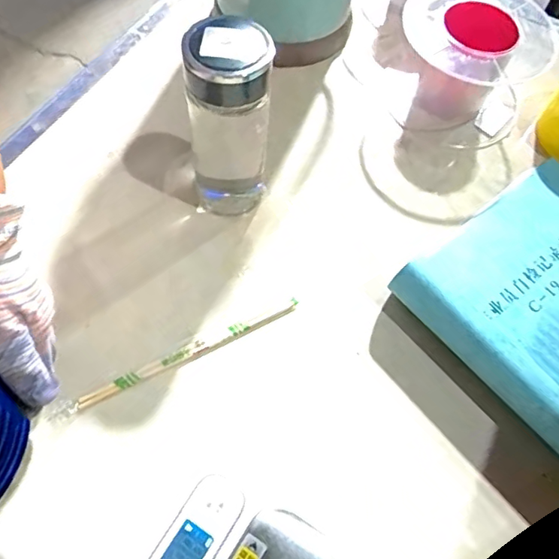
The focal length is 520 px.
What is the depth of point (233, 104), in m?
0.410
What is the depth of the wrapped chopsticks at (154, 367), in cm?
43.1
